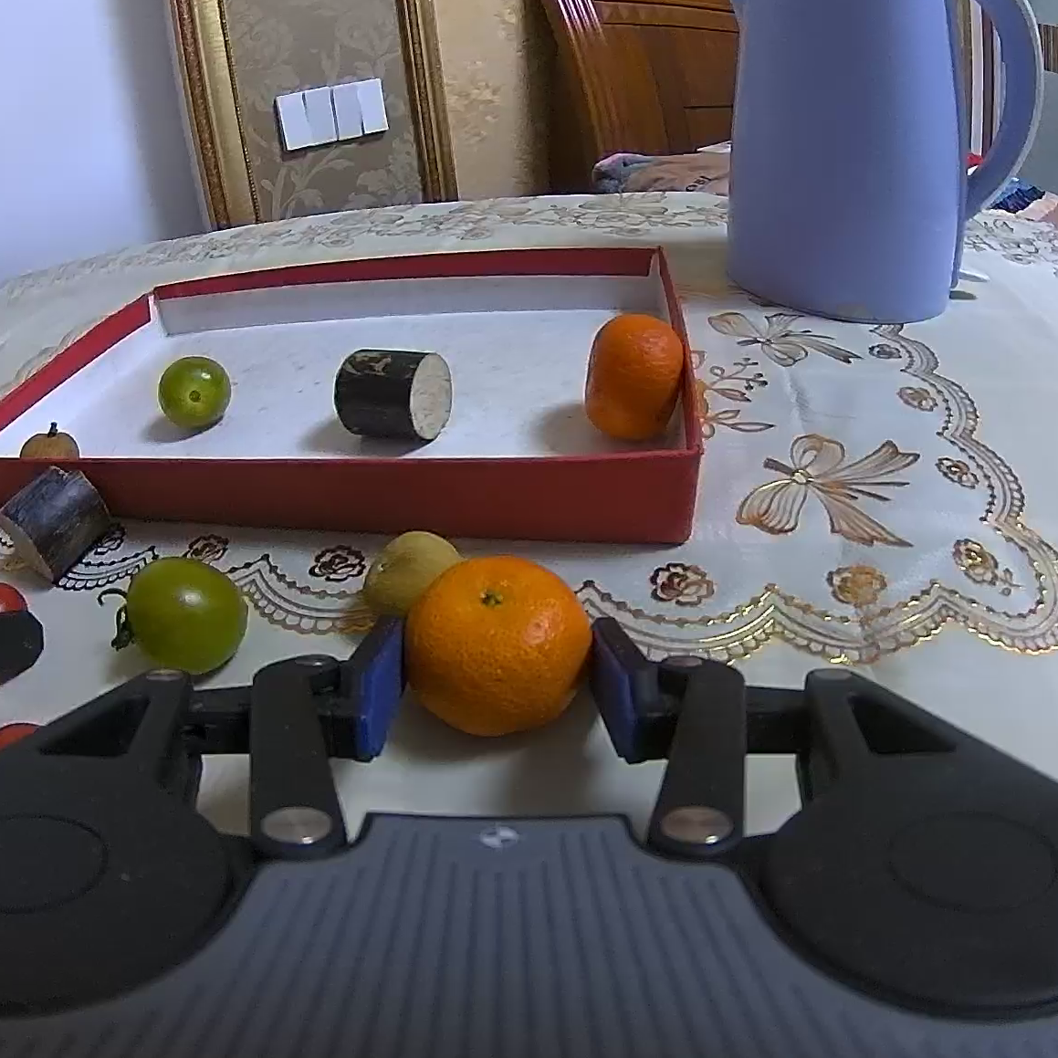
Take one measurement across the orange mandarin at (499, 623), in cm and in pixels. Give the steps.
Physical size ≈ 3.7 cm
Edge pixels: (499, 555), (499, 735)
Size in the image = 735 - 555 = 180 px
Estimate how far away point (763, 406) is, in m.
0.266
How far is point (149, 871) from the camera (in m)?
0.046
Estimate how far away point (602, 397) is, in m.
0.240
